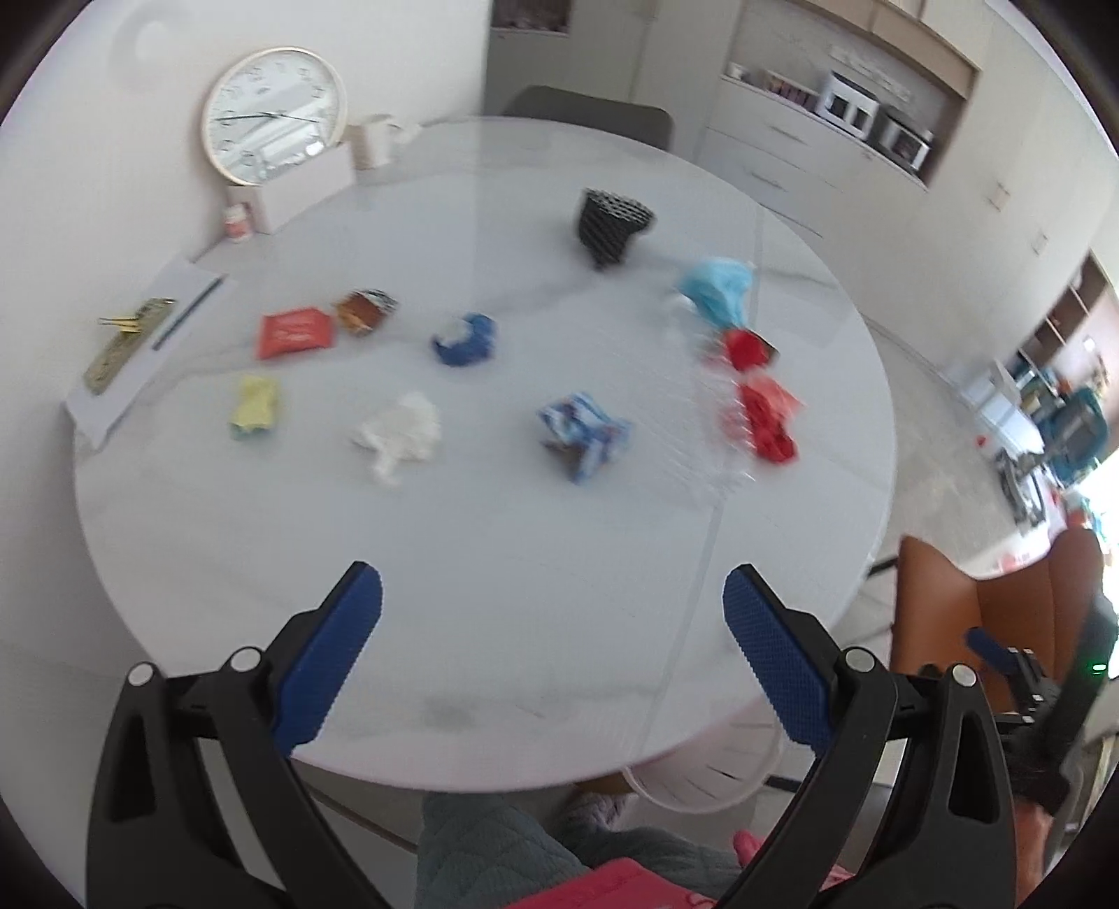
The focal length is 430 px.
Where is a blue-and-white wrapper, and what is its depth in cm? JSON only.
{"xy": [581, 435], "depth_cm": 32.2}
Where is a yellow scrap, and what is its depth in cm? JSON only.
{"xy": [252, 405], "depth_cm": 30.8}
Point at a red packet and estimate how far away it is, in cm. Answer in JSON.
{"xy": [294, 334], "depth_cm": 36.7}
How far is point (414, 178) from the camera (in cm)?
60.4
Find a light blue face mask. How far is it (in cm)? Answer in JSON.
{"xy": [717, 288], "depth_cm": 41.8}
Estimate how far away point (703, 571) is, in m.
0.313
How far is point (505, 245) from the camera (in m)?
0.504
